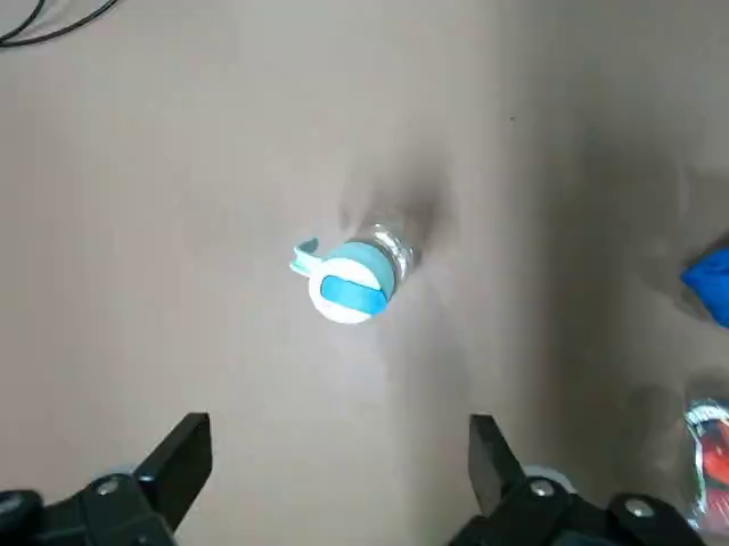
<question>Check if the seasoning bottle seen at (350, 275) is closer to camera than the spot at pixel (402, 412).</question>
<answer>yes</answer>
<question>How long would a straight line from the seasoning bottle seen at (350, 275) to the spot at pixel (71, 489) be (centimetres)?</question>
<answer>69.3 centimetres</answer>
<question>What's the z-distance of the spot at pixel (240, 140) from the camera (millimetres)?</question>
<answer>547 millimetres</answer>
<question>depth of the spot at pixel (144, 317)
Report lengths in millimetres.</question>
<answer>627 millimetres</answer>
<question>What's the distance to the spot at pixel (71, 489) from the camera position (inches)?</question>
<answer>28.3 inches</answer>
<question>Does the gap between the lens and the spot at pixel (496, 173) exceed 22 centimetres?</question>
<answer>yes</answer>
